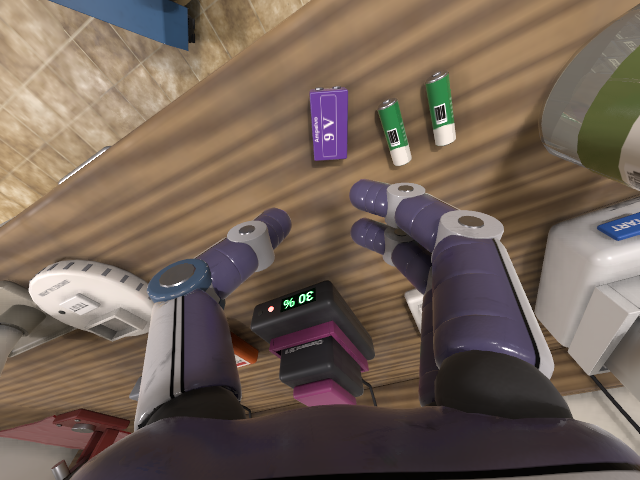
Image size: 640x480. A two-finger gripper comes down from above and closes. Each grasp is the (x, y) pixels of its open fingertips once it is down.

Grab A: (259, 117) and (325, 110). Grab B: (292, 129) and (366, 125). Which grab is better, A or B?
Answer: B

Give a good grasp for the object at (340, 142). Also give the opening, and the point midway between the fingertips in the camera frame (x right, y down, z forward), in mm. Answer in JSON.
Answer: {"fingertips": [[298, 124], [360, 121]], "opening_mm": 47, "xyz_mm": [7, -90, 172]}

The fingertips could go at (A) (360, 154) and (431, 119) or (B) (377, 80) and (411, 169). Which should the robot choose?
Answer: B

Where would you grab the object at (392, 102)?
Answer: [[371, 143], [416, 120]]

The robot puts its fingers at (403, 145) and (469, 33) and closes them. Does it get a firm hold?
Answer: No

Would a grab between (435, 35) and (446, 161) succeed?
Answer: Yes

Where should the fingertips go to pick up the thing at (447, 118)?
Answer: [[414, 121], [462, 97]]

